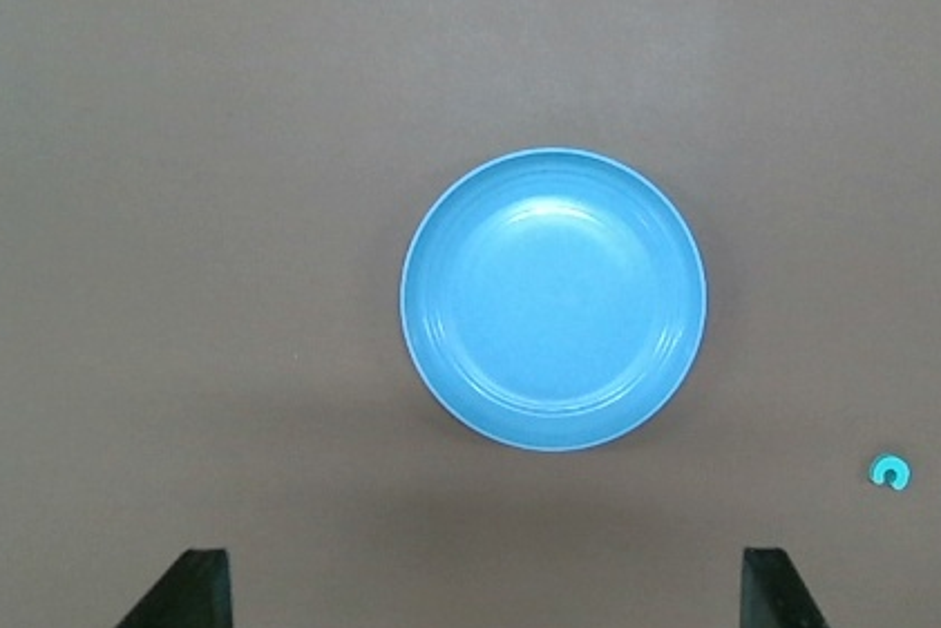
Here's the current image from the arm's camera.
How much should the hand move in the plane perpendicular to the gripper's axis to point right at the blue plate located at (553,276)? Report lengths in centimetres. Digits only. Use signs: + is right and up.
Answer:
(+1.6, +0.2)
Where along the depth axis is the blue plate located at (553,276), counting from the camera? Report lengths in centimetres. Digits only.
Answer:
58.1
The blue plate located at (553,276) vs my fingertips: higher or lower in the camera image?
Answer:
higher
